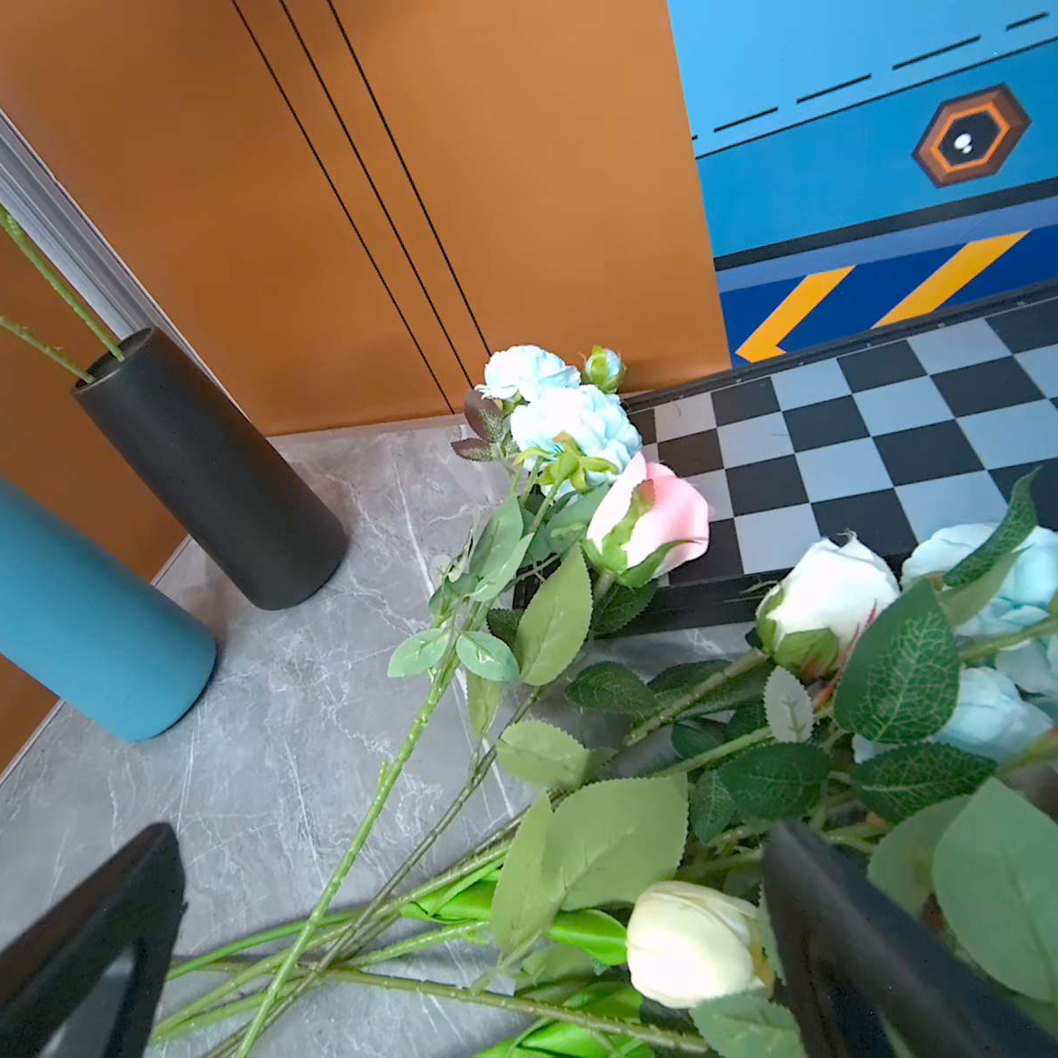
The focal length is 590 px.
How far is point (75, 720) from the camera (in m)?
0.530
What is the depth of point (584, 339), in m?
0.499
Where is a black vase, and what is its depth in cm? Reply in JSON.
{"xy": [199, 453], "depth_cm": 40.7}
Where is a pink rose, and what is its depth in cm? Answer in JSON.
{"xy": [645, 534], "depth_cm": 28.0}
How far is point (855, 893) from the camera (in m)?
0.076
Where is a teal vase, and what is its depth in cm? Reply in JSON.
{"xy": [40, 592], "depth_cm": 38.1}
